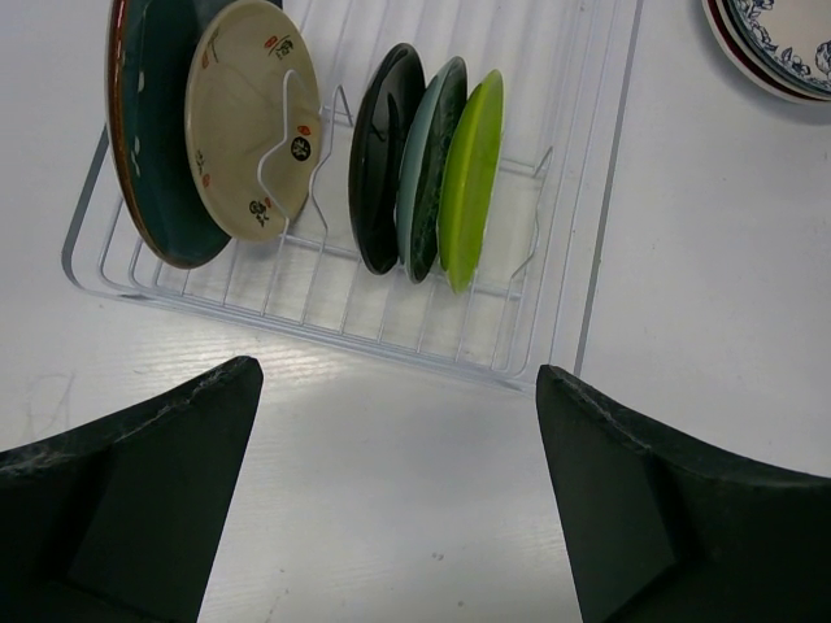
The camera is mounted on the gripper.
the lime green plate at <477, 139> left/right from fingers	right: 4.0 centimeters
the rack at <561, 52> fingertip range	43.1 centimeters
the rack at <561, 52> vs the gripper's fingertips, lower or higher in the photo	higher
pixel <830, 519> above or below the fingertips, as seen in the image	below
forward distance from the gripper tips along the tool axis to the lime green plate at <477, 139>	18.1 centimeters
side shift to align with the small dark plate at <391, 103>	left: 1.0 centimeters
